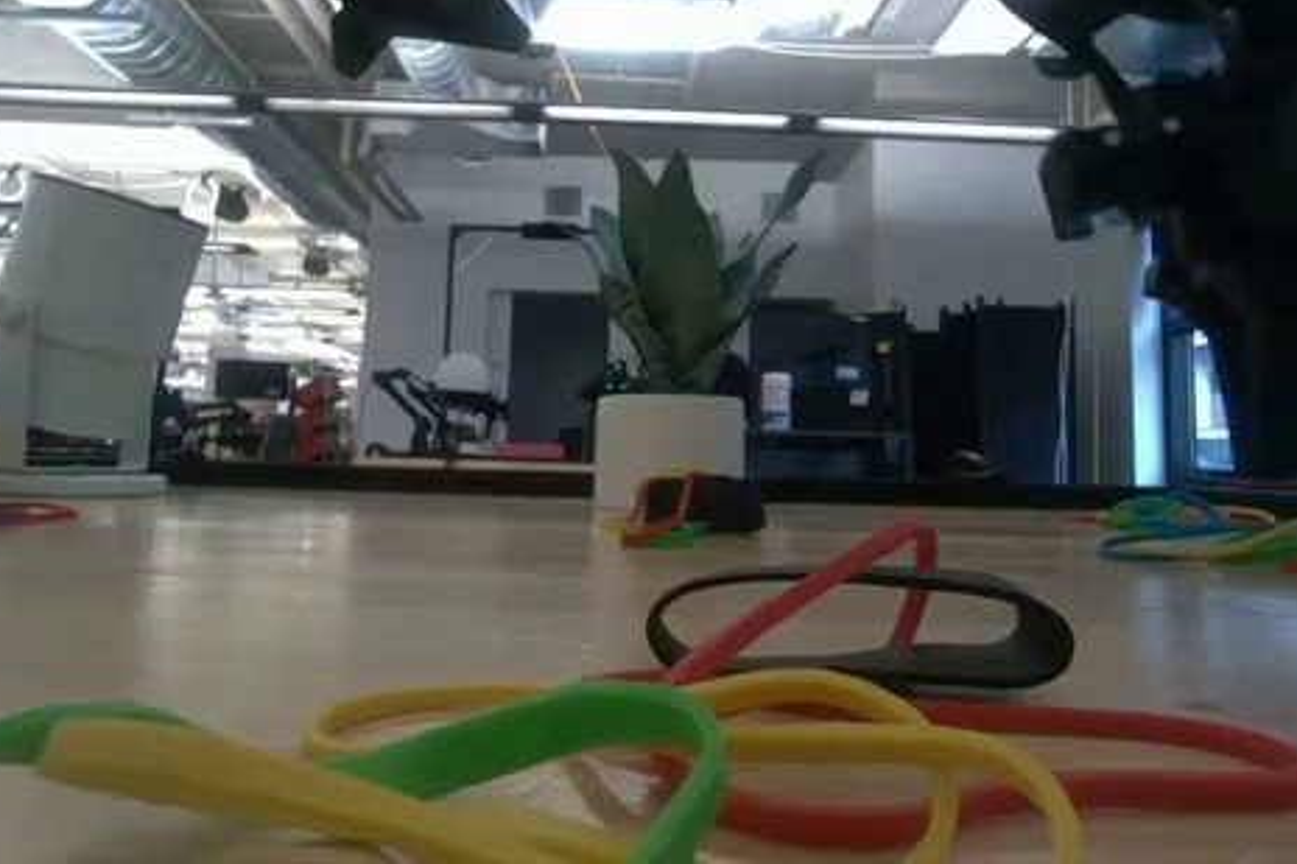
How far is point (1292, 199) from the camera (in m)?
0.249
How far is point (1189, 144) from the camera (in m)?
0.311
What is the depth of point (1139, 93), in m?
0.305
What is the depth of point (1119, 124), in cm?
30.6
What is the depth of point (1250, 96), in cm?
31.0
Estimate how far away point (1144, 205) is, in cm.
34.1
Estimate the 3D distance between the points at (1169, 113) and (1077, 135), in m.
0.028
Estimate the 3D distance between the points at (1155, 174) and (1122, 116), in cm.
2.8
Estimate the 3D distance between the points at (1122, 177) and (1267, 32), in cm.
6.9
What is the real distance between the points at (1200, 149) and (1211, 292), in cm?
6.3
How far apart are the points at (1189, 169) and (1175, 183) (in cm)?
0.6
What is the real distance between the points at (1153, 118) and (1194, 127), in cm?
2.3
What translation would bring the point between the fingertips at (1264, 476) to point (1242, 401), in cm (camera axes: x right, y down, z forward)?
0.1, -2.6, 1.3
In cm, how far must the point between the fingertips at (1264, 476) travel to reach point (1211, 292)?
7.1
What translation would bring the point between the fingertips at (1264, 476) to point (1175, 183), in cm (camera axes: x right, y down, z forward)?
-3.5, -10.2, -0.6
